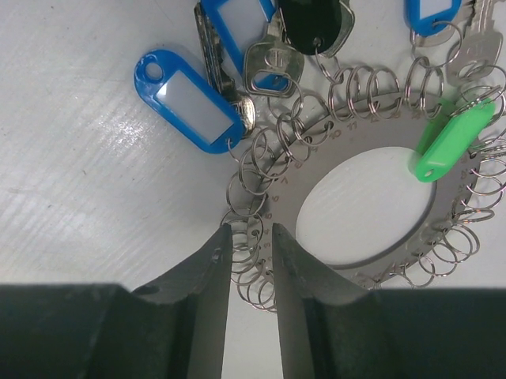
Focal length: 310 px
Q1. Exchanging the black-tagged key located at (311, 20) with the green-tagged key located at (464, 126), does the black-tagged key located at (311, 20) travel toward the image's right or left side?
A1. right

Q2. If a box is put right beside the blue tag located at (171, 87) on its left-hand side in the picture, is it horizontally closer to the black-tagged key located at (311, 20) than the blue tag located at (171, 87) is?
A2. no

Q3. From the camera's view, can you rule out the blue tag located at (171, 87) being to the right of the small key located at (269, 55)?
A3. yes

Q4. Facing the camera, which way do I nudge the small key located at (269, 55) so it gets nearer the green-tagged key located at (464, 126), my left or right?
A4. left

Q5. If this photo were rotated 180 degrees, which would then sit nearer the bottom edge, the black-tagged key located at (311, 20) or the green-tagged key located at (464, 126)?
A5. the black-tagged key

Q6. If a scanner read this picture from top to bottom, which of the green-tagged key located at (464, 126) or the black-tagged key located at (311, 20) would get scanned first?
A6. the black-tagged key

